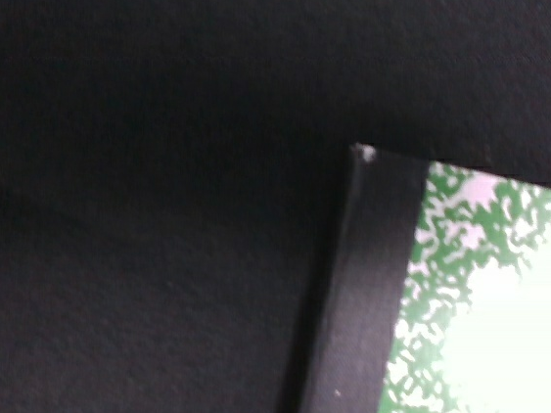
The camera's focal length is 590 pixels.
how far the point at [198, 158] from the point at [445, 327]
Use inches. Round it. They're about 3 inches apart.
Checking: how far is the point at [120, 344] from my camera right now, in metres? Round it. Roughly 0.16 metres from the viewpoint.
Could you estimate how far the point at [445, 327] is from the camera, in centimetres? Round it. Close to 15 centimetres.
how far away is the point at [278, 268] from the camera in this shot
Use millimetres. Maybe 157 millimetres.
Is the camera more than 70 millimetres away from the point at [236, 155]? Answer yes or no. Yes
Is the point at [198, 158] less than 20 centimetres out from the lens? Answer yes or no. Yes
